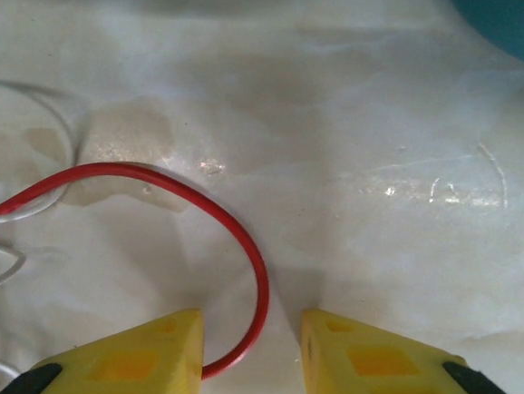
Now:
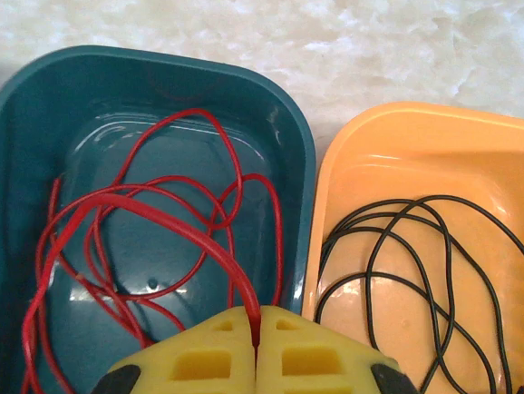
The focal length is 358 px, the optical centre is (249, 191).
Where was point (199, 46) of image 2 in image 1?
out of view
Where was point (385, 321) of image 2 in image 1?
out of view
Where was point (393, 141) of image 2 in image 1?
out of view
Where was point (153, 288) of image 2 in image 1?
out of view
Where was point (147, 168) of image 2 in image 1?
out of view
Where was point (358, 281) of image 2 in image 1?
out of view
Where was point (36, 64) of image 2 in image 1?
out of view
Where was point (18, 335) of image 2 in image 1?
out of view
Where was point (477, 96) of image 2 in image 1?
out of view
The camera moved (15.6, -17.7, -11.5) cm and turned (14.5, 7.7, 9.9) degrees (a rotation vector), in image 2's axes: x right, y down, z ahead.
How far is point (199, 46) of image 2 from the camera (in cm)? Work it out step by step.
Same point in image 1: out of view, so can't triangulate
Depth by eye ~ 25.4 cm
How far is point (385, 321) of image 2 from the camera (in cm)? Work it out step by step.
Same point in image 1: out of view, so can't triangulate
Depth by eye ~ 22.9 cm
